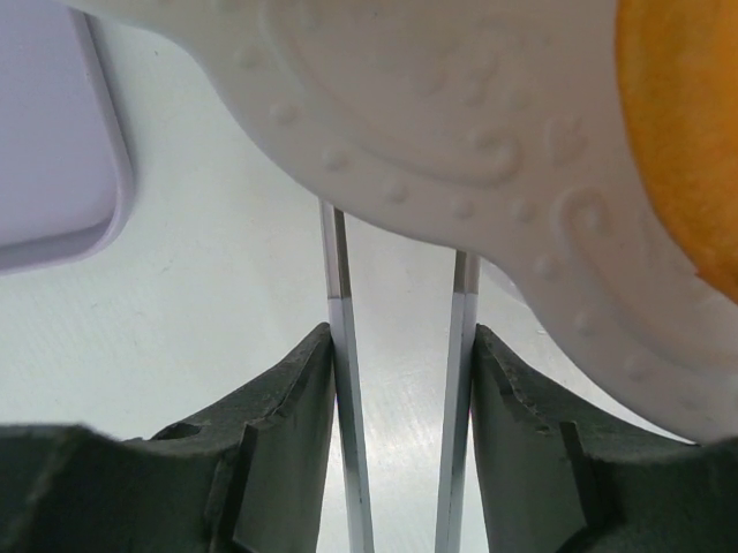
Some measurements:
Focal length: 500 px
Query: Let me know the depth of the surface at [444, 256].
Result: Maybe 19.3 cm.
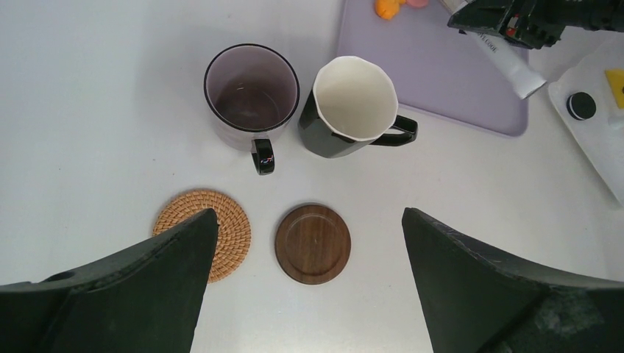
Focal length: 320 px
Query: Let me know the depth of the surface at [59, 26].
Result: Maybe 34.3 cm.
